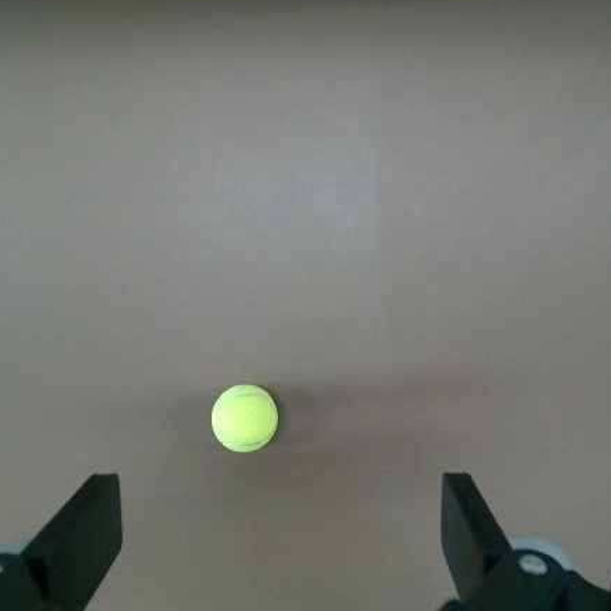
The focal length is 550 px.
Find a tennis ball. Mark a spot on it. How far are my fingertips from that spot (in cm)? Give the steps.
Where the fingertips would meet: at (283, 485), depth ≈ 16.4 cm
Tennis ball: at (246, 414), depth ≈ 52.2 cm
Forward = object depth − fingertip depth = 52.2 − 16.4 = 35.8 cm
Right of the fingertips ≈ -5.8 cm
Down from the fingertips ≈ 6.7 cm
Distance = √(forward² + right² + down²) = √(35.8² + (-5.8)² + 6.7²) = 36.9 cm
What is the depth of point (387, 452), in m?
0.567
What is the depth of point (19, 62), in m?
0.552
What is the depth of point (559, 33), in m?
0.555
